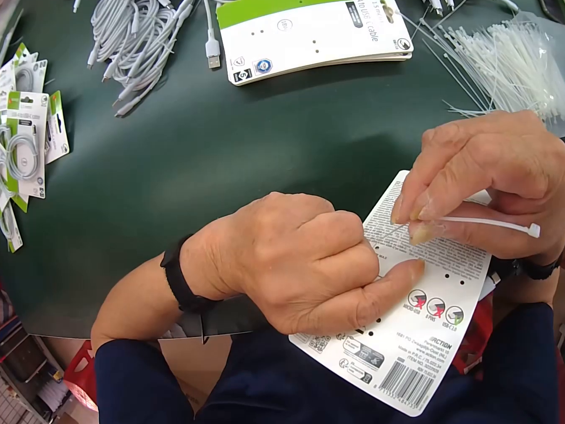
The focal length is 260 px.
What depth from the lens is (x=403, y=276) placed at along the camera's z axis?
131 mm

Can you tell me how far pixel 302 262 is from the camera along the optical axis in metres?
0.134

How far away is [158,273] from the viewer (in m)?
0.214

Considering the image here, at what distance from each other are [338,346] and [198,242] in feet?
0.427

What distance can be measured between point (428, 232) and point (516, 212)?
0.051 m

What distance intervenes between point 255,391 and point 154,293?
0.432ft

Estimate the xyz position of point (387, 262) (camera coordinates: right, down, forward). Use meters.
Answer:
(0.068, 0.032, 0.157)

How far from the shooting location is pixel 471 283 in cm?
12.3

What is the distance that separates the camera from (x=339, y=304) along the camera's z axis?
0.127m

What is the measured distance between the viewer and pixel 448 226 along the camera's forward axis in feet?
0.355

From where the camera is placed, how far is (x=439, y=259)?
5.61 inches

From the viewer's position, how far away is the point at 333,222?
5.42 inches

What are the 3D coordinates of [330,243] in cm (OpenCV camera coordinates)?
(2.5, 1.6, 13.4)

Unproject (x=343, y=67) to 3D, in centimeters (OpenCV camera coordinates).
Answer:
(5.8, -14.5, 22.7)

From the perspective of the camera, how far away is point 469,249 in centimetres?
13.8

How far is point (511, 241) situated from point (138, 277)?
0.301 m

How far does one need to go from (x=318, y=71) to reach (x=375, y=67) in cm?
6.0
